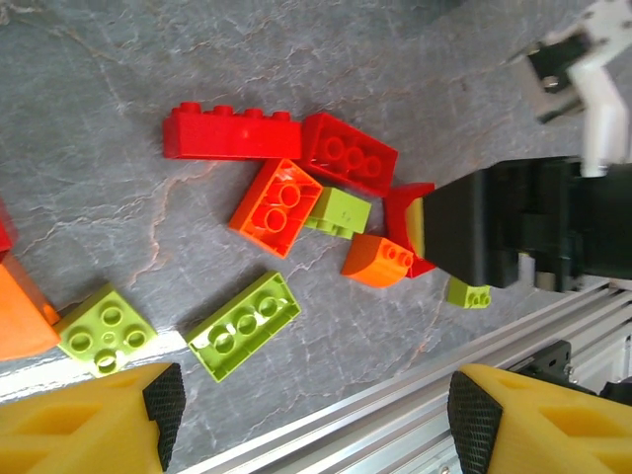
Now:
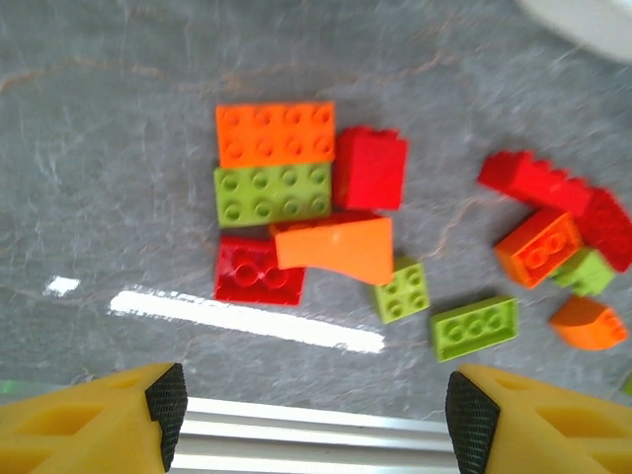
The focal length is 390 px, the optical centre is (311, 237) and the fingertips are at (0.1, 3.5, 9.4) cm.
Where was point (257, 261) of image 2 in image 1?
out of view
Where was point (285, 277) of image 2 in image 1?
out of view
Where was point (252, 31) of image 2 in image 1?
out of view
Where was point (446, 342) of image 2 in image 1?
[219, 355]
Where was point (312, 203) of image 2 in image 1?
out of view
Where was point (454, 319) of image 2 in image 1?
[216, 325]
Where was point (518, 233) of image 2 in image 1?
[247, 199]
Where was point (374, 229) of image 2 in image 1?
out of view
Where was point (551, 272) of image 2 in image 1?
[304, 226]
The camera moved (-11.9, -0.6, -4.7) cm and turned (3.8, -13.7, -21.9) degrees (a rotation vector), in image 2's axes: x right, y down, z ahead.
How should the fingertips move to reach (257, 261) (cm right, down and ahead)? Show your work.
Same point in image 1: out of view, so can't triangulate
Estimated depth ≈ 20.7 cm
Right of the camera = (x − centre x) × depth / focal length = (257 − 311) × 20.7 / 390 = -2.9 cm
Down from the camera = (y − centre y) × depth / focal length = (261 − 237) × 20.7 / 390 = 1.3 cm
From the fingertips = (right, down, depth) − fingertips = (-2.9, 1.3, 20.7) − (0.1, 3.5, 9.4) = (-3.0, -2.2, 11.3) cm
Between the fingers? no
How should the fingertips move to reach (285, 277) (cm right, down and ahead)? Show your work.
Same point in image 1: out of view, so can't triangulate
Estimated depth ≈ 21.3 cm
Right of the camera = (x − centre x) × depth / focal length = (285 − 311) × 21.3 / 390 = -1.4 cm
Down from the camera = (y − centre y) × depth / focal length = (277 − 237) × 21.3 / 390 = 2.2 cm
From the fingertips = (right, down, depth) − fingertips = (-1.4, 2.2, 21.3) − (0.1, 3.5, 9.4) = (-1.5, -1.3, 11.9) cm
Between the fingers? no
